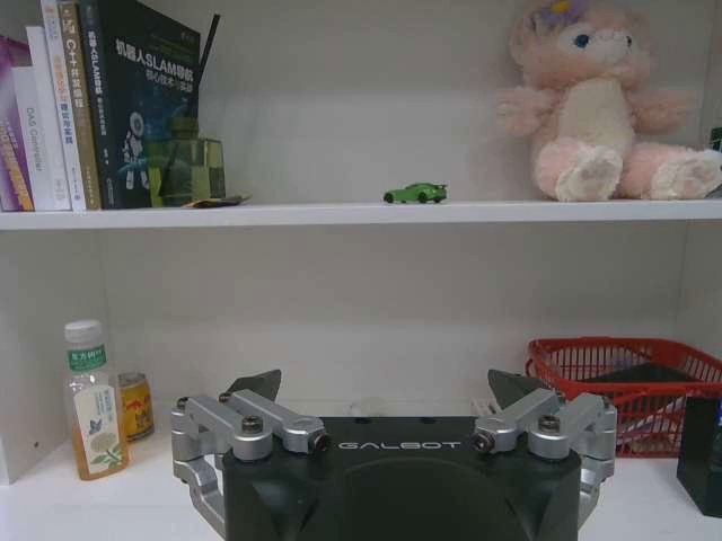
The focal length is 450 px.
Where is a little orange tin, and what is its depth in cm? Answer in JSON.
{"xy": [137, 406], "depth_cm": 64.5}
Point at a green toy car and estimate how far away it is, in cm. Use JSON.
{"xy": [416, 193], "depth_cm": 53.5}
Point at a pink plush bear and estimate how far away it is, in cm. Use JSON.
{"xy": [602, 96], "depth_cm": 55.3}
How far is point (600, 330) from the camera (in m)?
0.729
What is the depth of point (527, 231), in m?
0.703
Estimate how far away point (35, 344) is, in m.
0.604
